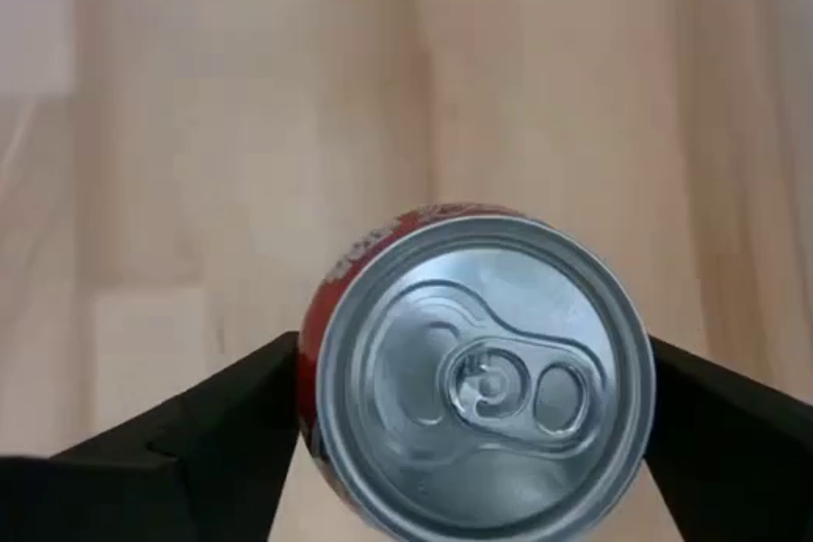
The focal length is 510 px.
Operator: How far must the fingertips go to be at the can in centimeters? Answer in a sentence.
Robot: The gap is 2.9cm.
